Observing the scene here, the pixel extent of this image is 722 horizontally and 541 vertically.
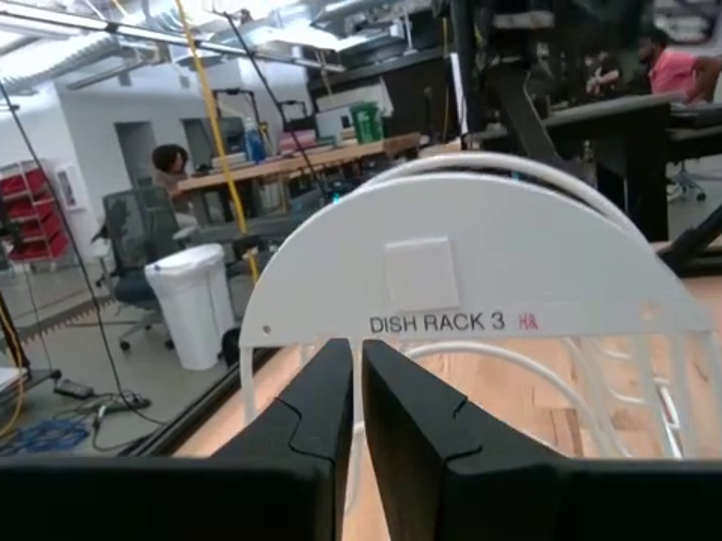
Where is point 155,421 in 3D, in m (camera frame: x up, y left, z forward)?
(-0.735, 0.999, 2.272)

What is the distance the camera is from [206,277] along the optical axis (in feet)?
8.890

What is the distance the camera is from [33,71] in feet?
14.811

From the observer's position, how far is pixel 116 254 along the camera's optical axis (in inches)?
131.01

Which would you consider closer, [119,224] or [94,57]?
[119,224]

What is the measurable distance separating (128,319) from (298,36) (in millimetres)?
3052

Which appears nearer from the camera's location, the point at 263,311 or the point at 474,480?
the point at 474,480

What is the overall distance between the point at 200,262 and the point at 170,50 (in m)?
3.575

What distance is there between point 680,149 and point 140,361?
9.979 feet

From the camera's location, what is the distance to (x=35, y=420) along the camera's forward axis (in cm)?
248.2

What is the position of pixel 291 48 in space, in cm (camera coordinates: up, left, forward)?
(214.1, 68.4, 466.2)

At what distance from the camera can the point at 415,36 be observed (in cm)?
446.2

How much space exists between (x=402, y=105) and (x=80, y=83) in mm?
3291

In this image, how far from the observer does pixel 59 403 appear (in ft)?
8.695

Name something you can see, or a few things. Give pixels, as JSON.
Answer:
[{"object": "wire dish rack", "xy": [480, 286]}]

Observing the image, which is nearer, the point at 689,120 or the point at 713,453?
the point at 713,453

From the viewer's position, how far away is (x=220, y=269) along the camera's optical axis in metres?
2.841

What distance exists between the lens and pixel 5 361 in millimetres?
2854
